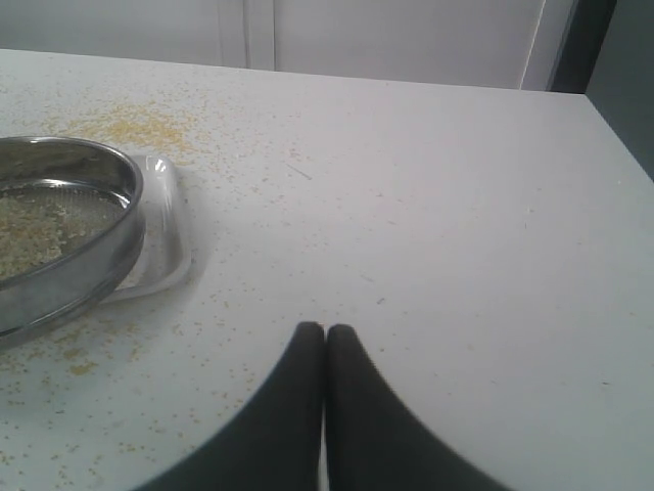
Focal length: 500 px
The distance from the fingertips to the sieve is 34.8 centimeters.
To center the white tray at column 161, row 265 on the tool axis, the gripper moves 11.9 centimeters to the left and 8.9 centimeters down.
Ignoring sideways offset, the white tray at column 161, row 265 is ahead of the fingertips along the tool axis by 24.2 centimeters.
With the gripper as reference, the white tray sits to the left.
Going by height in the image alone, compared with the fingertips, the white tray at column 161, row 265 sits higher.
